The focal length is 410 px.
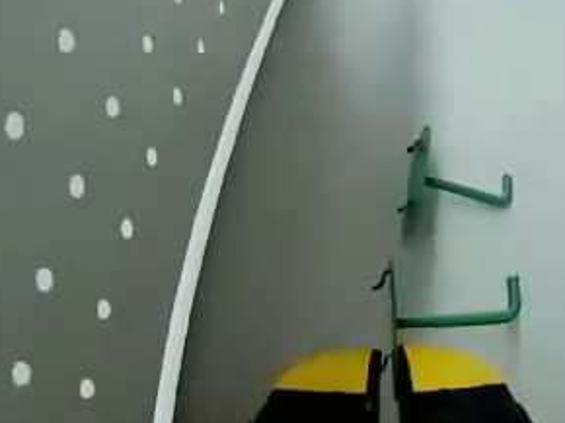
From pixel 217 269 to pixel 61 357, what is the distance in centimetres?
8.1

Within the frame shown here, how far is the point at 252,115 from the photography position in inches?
7.74

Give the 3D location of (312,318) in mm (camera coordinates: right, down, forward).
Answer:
(10, 39, 148)

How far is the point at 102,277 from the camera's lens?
11.2 cm

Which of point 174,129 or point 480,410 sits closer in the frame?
point 480,410

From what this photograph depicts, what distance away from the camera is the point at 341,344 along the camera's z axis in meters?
0.14

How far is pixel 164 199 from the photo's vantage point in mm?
144

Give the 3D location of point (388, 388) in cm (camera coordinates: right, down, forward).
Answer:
(3.3, 6.3, 13.1)

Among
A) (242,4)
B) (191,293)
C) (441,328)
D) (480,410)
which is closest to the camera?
(480,410)

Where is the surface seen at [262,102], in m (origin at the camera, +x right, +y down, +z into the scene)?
(-0.011, -0.053, 0.199)

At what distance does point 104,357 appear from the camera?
111 mm

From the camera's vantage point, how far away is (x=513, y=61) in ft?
0.57

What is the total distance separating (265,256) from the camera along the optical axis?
0.535 ft

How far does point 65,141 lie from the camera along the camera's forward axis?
0.09 metres

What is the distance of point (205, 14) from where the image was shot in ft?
0.50

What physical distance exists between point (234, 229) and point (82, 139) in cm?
8.3

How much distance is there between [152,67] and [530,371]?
0.17m

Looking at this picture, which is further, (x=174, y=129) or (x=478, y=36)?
(x=478, y=36)

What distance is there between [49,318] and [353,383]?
7.6cm

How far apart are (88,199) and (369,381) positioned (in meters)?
0.09

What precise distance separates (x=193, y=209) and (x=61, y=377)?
0.09m

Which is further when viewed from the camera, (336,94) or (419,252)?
(336,94)

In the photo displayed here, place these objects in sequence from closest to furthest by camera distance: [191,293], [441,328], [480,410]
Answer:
[480,410] < [441,328] < [191,293]
